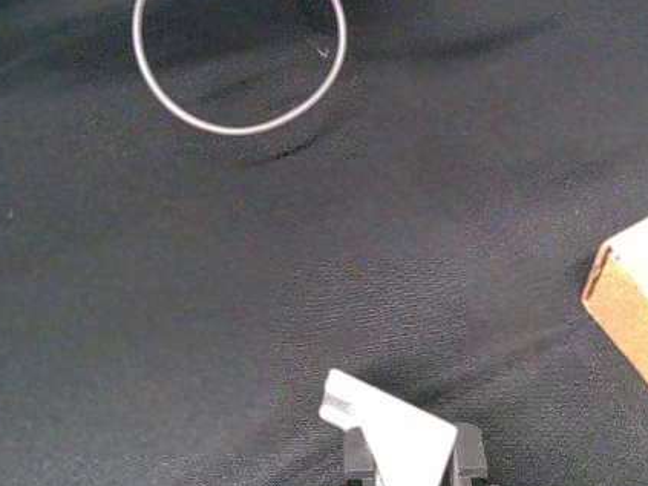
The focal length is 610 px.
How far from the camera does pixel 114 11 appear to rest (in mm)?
348

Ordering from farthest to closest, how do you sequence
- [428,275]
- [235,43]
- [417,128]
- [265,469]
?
[235,43], [417,128], [428,275], [265,469]

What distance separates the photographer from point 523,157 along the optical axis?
258 mm

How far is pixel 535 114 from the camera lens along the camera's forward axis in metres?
0.27

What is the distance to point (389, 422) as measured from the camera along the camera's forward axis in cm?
15.6

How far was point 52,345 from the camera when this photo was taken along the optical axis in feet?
0.78

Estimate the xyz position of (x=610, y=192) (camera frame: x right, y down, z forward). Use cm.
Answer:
(11.9, -2.1, 24.2)

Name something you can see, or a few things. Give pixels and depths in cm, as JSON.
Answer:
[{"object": "angle iron", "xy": [397, 479], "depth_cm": 14.8}]

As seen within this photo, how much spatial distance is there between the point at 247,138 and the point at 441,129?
3.53 inches

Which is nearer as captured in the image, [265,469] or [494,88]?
[265,469]

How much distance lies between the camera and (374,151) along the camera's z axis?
269 mm

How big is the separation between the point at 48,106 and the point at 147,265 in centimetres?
11.8

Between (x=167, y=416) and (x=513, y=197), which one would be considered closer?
(x=167, y=416)

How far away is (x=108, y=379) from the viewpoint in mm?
226

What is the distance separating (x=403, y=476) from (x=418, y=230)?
0.380 ft

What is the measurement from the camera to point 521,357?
0.21 meters

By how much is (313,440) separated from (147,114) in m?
0.18

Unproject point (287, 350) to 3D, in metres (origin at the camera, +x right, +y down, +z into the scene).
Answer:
(-0.013, 0.039, 0.223)
